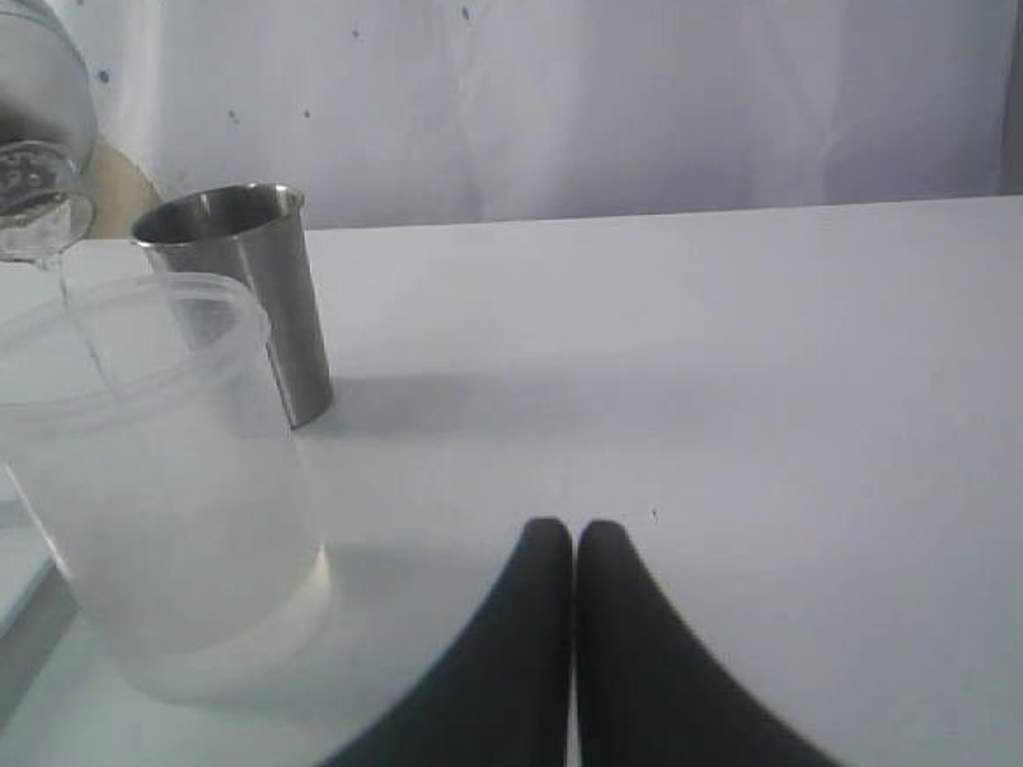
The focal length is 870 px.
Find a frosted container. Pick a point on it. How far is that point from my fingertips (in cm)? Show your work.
Where the fingertips would meet: at (572, 622), depth ~ 12.0 cm
Frosted container: at (147, 444), depth ~ 24.7 cm
Forward = object depth - fingertip depth = 24.7 - 12.0 = 12.7 cm
Right of the fingertips ~ -11.9 cm
Down from the fingertips ~ -1.5 cm
Distance = sqrt(forward**2 + right**2 + down**2) = sqrt(12.7**2 + (-11.9)**2 + (-1.5)**2) = 17.5 cm
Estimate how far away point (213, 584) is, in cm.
28.4
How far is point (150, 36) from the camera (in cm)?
73.6
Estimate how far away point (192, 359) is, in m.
0.253
